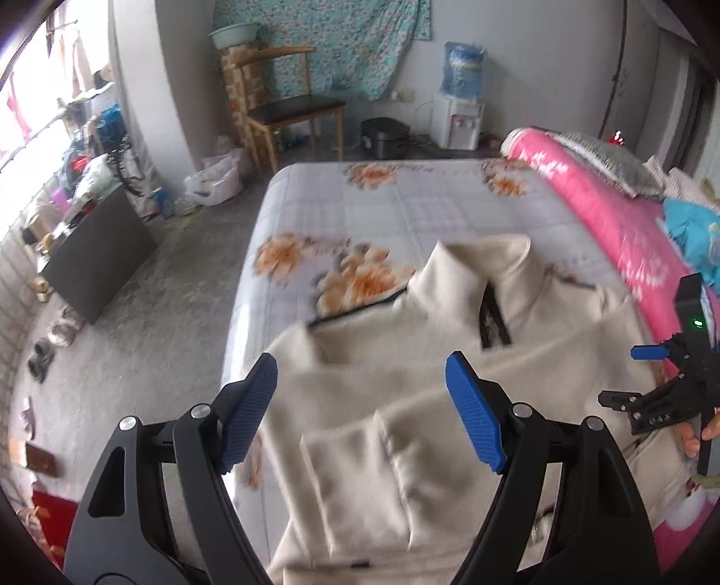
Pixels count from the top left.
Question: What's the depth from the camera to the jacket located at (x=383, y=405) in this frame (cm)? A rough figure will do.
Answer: 22cm, roughly.

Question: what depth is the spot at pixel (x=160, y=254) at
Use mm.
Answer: 1075mm or so.

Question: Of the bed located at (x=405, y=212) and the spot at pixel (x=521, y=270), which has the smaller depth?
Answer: The spot at pixel (x=521, y=270) is closest.

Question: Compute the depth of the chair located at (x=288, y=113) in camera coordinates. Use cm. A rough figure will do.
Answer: Estimated at 101cm.

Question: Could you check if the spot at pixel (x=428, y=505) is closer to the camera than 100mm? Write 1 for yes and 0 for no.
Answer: 0

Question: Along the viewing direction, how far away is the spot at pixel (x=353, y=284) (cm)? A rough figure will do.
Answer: Depth: 34cm.

